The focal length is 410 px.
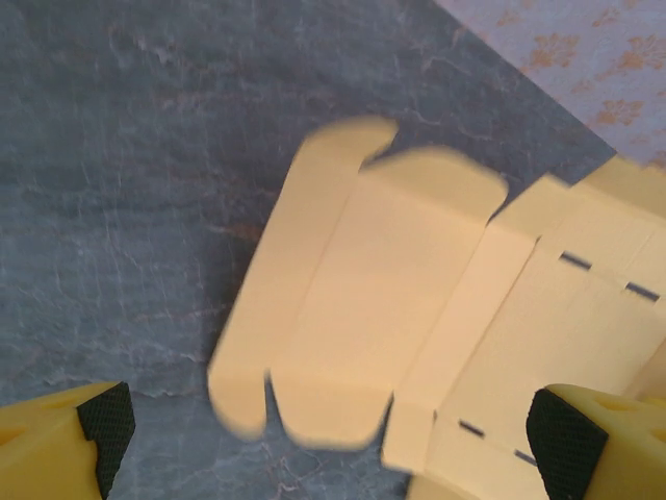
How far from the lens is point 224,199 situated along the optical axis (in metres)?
0.266

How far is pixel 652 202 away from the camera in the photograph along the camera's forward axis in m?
0.260

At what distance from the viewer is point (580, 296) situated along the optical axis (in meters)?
0.272

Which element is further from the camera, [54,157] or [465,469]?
[465,469]

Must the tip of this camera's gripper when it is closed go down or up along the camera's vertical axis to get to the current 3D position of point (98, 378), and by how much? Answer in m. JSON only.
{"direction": "down", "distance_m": 0.032}

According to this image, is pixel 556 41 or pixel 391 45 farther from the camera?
pixel 556 41

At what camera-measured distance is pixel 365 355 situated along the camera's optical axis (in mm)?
284

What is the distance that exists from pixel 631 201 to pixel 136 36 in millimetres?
332

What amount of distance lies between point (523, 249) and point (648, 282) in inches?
3.13

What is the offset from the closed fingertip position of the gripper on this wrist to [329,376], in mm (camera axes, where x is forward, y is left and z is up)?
(186, 0, -51)

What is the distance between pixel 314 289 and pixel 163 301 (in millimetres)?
89

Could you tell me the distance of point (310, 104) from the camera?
1.037 feet

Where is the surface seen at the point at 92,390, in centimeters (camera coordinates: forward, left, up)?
(8.4, 4.9, -2.9)

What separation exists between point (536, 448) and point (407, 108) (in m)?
0.331

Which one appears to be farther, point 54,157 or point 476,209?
point 476,209

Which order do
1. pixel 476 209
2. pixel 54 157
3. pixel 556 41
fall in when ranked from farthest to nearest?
1. pixel 556 41
2. pixel 476 209
3. pixel 54 157

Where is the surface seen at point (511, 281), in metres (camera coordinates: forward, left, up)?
(0.278, -0.125, -0.021)

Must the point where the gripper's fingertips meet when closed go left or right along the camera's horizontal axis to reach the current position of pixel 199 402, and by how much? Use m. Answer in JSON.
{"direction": "left", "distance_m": 0.076}

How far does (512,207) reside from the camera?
26.4 cm

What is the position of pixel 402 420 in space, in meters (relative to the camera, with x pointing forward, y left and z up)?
(0.303, -0.055, -0.126)

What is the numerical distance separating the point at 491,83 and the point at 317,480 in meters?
0.427

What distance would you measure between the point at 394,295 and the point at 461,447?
0.137 meters

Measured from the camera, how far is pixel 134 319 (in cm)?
22.7

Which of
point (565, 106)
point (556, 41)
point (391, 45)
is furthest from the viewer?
point (565, 106)

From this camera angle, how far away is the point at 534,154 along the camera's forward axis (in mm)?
471

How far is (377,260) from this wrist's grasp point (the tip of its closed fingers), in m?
0.168

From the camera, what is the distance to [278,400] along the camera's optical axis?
261 mm
